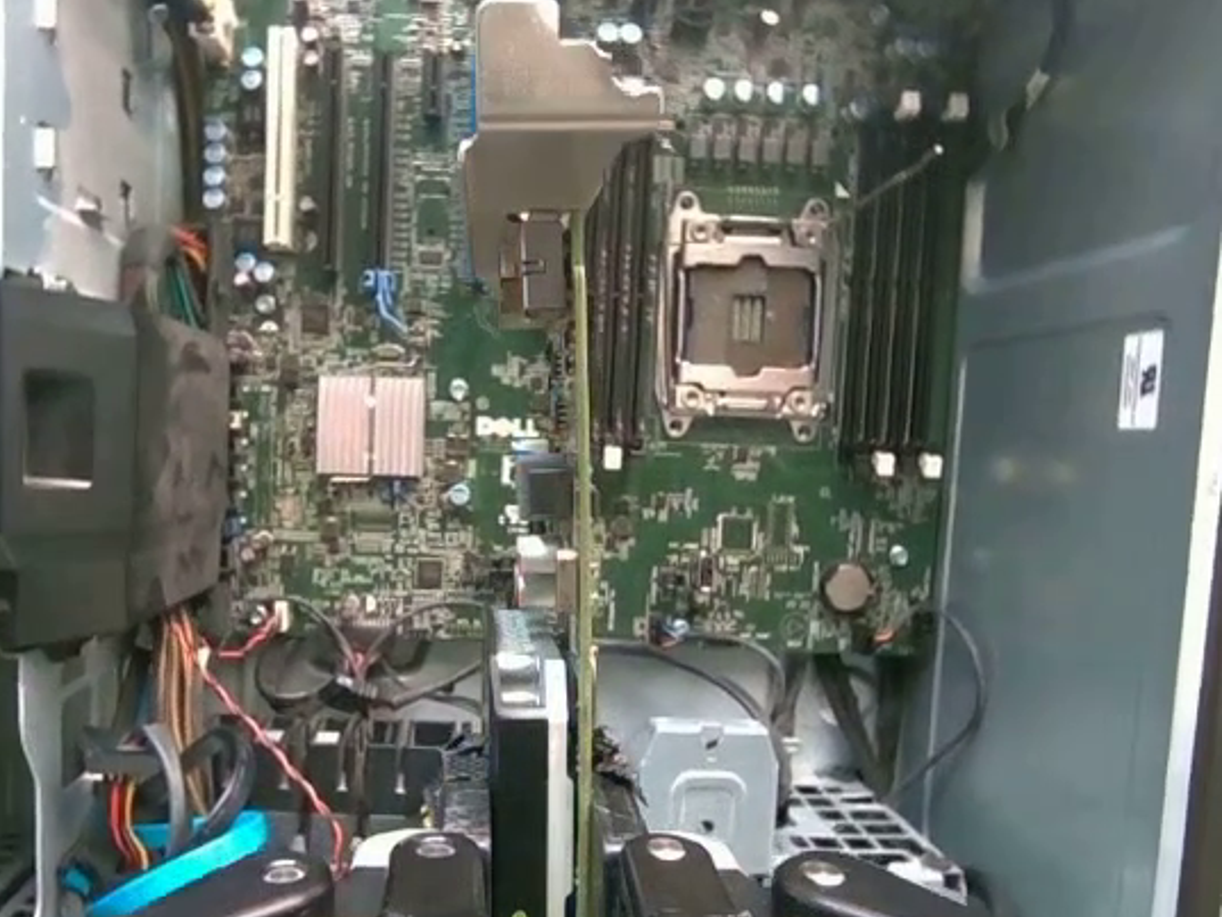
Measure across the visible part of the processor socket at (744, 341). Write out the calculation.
True size ≈ 8.4 cm
Edges: (742, 417), (748, 217)
Apparent size = √((748 − 742)² + (417 − 217)²) = 200 px
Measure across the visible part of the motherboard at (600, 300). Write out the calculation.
True size ≈ 31.0 cm
Edges: (219, 300), (952, 300)
Apparent size = 952 − 219 = 733 px
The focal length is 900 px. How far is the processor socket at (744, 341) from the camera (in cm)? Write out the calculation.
Depth = focal length × true size / apparent size = 900 × 8.4 / 200 = 37.8 cm
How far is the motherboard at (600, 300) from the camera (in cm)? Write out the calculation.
Depth = focal length × true size / apparent size = 900 × 31.0 / 733 = 38.1 cm
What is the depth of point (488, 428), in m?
0.382
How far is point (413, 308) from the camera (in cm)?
37.7
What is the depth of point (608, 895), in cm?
11.1
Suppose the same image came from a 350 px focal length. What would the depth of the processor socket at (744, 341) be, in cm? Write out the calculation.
Depth = focal length × true size / apparent size = 350 × 8.4 / 200 = 14.7 cm
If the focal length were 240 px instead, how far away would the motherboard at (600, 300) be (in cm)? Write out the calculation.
Depth = focal length × true size / apparent size = 240 × 31.0 / 733 = 10.2 cm
